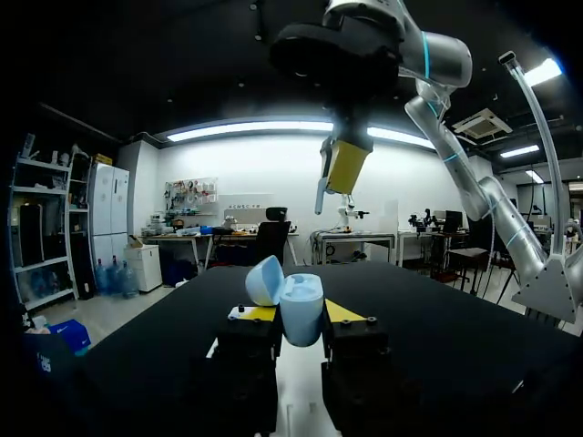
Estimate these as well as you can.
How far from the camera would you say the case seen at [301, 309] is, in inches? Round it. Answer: 3 inches
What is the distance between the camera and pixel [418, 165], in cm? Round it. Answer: 326 centimeters
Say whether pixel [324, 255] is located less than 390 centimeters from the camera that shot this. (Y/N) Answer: Y
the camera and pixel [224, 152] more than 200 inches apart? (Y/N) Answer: N
